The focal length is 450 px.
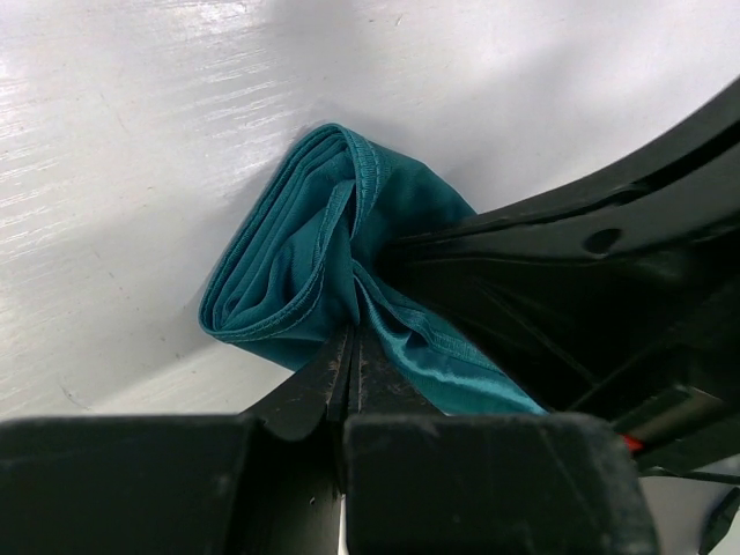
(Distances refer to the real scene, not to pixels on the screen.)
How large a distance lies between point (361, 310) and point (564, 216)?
6.5 centimetres

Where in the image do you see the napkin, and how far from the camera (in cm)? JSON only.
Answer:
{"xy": [301, 254], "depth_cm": 13.8}

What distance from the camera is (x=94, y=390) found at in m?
0.140

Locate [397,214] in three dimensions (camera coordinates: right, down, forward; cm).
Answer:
(0.8, -2.4, 15.4)

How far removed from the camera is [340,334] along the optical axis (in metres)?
0.131

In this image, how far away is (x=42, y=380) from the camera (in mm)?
131

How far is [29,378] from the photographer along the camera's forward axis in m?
0.129

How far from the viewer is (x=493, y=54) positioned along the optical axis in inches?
6.67

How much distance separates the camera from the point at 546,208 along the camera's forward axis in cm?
12.5

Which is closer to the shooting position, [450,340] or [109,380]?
[109,380]

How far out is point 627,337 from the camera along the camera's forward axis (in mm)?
117

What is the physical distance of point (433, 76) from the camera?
6.29 inches

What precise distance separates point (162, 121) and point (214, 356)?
0.256 ft

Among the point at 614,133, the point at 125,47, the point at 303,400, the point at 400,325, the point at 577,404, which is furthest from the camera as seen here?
the point at 614,133

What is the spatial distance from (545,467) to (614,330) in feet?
0.336

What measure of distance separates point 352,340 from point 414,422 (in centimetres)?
9.3

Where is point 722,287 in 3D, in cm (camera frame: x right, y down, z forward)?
(7.0, 0.1, 8.9)

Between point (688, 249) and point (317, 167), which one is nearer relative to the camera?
point (688, 249)
